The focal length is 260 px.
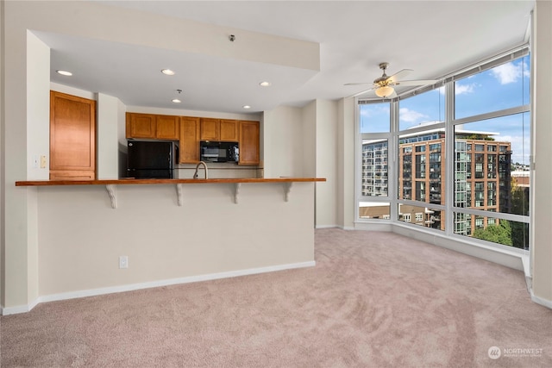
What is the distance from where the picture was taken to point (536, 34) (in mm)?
2207

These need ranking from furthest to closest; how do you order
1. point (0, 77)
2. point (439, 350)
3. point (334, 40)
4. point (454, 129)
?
point (454, 129)
point (334, 40)
point (0, 77)
point (439, 350)

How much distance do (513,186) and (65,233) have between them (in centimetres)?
509

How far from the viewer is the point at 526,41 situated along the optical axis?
9.78 ft

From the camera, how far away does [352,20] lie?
2.61 metres

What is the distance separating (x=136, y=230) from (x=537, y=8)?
406cm

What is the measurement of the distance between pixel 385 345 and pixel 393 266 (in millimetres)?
1632

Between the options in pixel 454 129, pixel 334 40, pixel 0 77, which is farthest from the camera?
pixel 454 129

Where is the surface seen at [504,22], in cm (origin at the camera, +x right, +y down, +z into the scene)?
(238, -167, 265)

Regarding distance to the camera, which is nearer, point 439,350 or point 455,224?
point 439,350

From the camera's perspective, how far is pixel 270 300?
89.7 inches

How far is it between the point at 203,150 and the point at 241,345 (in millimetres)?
3977

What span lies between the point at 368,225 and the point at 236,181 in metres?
3.61

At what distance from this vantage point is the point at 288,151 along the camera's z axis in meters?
5.88

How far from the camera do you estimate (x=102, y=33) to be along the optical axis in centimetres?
231

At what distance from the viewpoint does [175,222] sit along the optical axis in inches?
103

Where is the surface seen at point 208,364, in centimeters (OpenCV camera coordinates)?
(-40, 106, 150)

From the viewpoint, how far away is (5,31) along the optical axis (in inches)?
81.0

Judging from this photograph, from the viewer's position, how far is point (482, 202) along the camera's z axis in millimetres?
3676

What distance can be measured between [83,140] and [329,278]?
12.8ft

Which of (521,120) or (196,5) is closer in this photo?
(196,5)

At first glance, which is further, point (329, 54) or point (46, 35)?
point (329, 54)

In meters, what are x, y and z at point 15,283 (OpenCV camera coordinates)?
(-2.11, 0.80, 2.07)
